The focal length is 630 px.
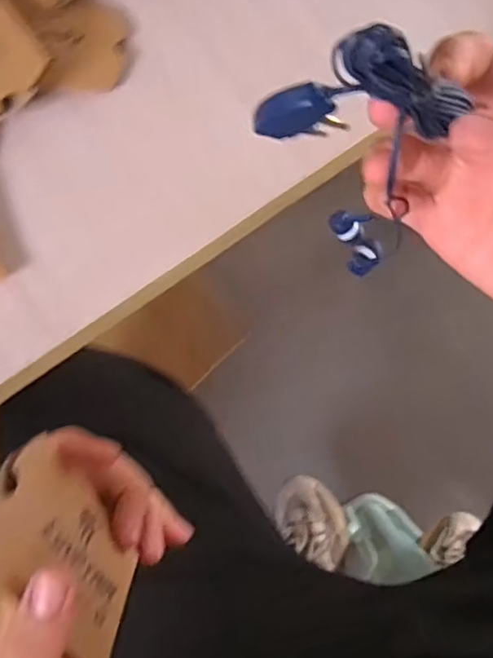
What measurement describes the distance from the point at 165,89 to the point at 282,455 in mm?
744

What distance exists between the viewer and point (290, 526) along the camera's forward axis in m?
0.86

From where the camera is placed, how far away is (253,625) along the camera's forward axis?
1.570ft

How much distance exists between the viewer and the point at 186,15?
0.37 m

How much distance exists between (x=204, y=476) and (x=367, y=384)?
540 mm

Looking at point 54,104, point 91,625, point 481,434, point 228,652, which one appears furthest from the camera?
point 481,434

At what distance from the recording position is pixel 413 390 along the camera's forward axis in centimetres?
100.6

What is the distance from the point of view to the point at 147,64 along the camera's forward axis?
367 mm

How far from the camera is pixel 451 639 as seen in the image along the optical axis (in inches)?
18.03

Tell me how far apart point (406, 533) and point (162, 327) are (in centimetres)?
47.2

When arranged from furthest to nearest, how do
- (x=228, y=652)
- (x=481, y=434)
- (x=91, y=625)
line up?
(x=481, y=434), (x=228, y=652), (x=91, y=625)

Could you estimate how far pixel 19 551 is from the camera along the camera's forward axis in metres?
0.23

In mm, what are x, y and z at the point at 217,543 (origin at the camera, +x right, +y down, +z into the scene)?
(-19, 167, 507)

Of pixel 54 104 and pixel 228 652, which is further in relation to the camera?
pixel 228 652

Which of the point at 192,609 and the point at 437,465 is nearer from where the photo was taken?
the point at 192,609

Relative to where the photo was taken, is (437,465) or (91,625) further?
(437,465)

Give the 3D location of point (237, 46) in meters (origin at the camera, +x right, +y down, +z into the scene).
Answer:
(-0.004, -0.169, 0.371)

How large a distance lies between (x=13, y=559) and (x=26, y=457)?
0.122 ft

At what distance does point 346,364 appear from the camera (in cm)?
100.9

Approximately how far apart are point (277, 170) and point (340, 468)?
763mm

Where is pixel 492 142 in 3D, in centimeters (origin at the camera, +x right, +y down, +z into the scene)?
(7.8, -5.9, 19.0)

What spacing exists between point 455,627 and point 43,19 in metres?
0.49

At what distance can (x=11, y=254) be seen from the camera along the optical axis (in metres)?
0.34
